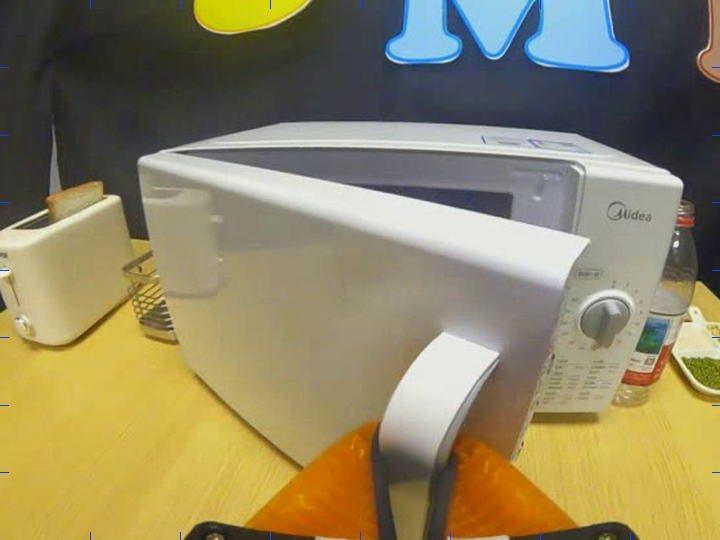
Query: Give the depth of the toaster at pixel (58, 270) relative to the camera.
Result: The camera is 42.2 centimetres from the toaster at pixel (58, 270).
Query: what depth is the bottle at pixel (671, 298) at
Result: I'd estimate 25.7 centimetres.
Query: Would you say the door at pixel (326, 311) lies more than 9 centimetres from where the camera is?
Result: yes
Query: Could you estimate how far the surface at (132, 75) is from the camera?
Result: Maybe 68.7 centimetres.
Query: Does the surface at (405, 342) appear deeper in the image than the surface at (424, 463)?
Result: yes
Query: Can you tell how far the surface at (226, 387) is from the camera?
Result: The surface at (226, 387) sits about 31.1 centimetres away.
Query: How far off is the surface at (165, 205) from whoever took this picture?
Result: That's 25.9 centimetres.
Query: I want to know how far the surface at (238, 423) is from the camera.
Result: It's roughly 33.6 centimetres from the lens.
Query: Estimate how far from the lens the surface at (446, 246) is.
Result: It's 11.6 centimetres away.
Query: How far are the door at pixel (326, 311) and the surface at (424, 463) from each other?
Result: About 7.9 centimetres apart.
